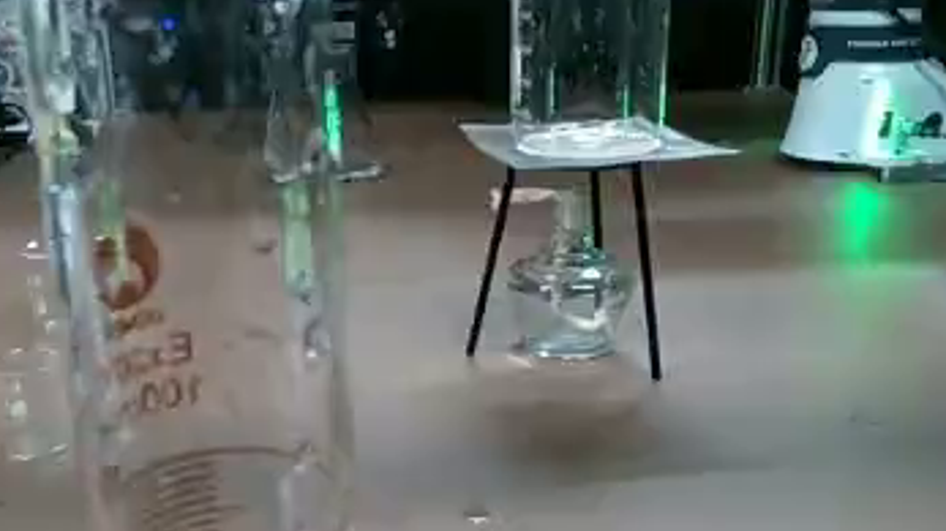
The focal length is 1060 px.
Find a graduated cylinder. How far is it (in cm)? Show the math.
Position in the image: (194, 437)
Opposite edges: (89, 489), (350, 467)
Apparent size = √((350 - 89)² + (489 - 467)²) = 262 px
Real size ≈ 3.1 cm
Depth = focal length · real size / apparent size = 1060 · 3.1 / 262 = 12.5 cm
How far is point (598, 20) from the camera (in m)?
0.56
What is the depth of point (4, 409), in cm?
60.1
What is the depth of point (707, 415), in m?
0.56
